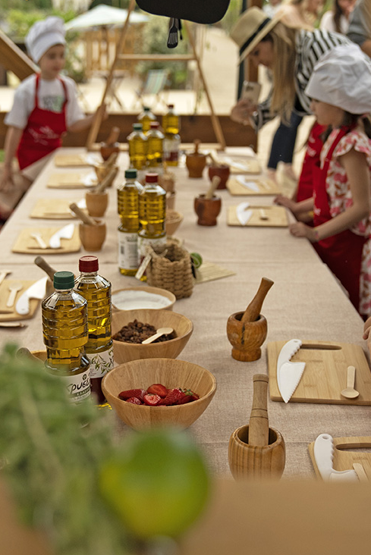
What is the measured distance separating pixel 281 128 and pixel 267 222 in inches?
107

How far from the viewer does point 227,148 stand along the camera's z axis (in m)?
4.12

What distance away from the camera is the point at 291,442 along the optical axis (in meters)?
1.18

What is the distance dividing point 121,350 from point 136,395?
177 millimetres

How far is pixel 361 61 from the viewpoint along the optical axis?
2516mm

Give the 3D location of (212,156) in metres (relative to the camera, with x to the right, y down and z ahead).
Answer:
(0.12, -0.55, 3.07)

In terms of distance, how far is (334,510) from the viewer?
1.58 ft

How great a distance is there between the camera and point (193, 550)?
1.50 feet

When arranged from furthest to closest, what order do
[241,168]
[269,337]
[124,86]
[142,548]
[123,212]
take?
1. [124,86]
2. [241,168]
3. [123,212]
4. [269,337]
5. [142,548]

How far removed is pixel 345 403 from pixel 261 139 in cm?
676

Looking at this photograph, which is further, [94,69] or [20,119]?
[94,69]

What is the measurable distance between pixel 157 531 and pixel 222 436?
769 millimetres

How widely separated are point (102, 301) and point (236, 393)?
1.04 feet

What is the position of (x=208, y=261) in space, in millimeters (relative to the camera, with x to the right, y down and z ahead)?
(70, -49, 2122)

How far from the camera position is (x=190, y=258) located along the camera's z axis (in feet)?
6.13

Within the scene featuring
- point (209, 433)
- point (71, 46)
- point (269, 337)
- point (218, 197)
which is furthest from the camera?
point (71, 46)

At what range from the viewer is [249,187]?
9.90ft

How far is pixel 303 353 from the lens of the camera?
1.48 meters

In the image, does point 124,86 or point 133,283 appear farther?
point 124,86

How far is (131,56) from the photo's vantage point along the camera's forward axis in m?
4.11

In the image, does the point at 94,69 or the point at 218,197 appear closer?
the point at 218,197

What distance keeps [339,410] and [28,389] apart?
943 mm

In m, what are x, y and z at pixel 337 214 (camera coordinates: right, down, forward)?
(0.59, -0.25, 2.65)
